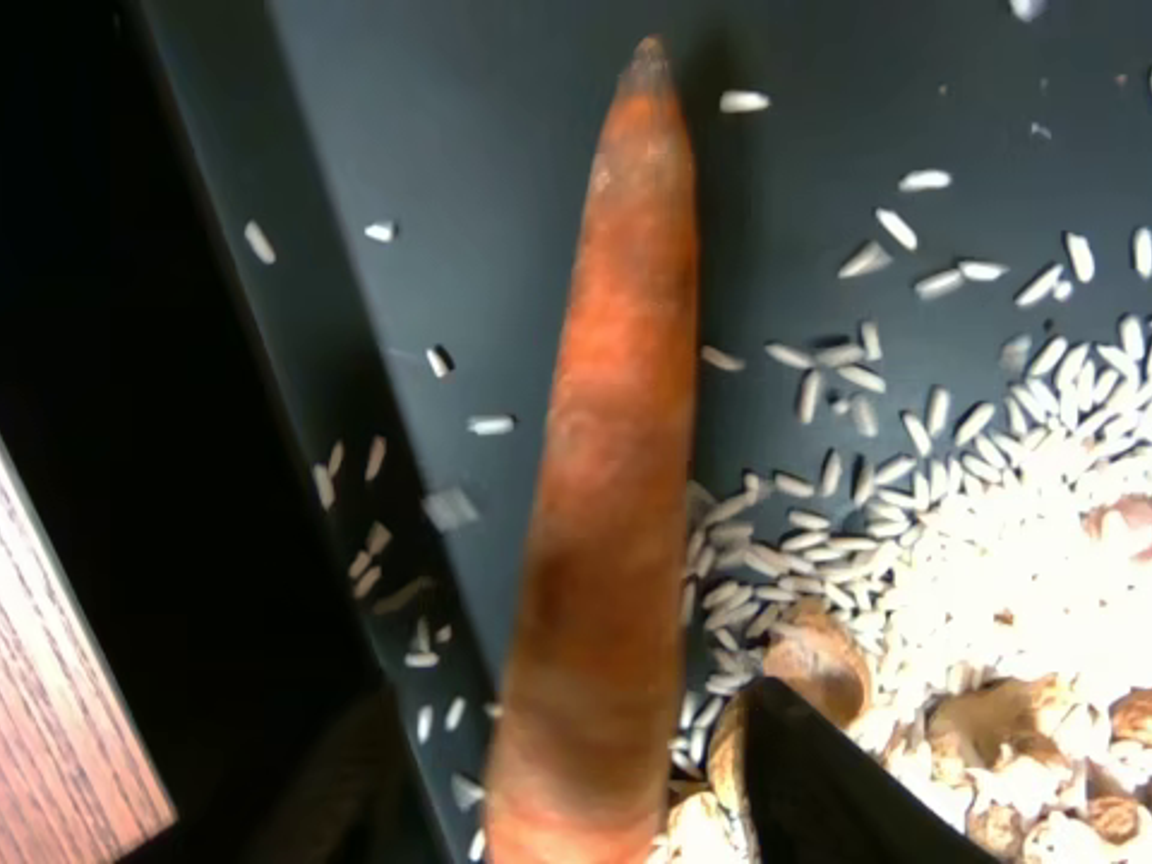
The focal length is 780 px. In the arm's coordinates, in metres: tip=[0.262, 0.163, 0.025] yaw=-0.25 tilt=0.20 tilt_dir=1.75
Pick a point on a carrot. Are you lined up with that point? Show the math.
Carrot: pixel (608, 457)
Where the gripper would land: (571, 674)
Offset right in the image ≈ 0.004 m
Offset up in the image ≈ 0.029 m
Image right, in the arm's axes = (cos(yaw), sin(yaw)) = (cos(-0.25), sin(-0.25)) = (0.969, -0.247)
Image up, in the arm's axes = (-sin(yaw), cos(yaw)) = (0.247, 0.969)
Move = offset right * image right + offset up * image up = 0.004 * (0.969, -0.247) + 0.029 * (0.247, 0.969) = (0.011, 0.027) m
Target = tip + move = (0.262, 0.163) + (0.011, 0.027) = (0.273, 0.190) m
Length of the move = sqrt(0.011^2 + 0.027^2) = 0.029 m
Lined up (within 0.02 m)? 0.029 >= 0.02, so no
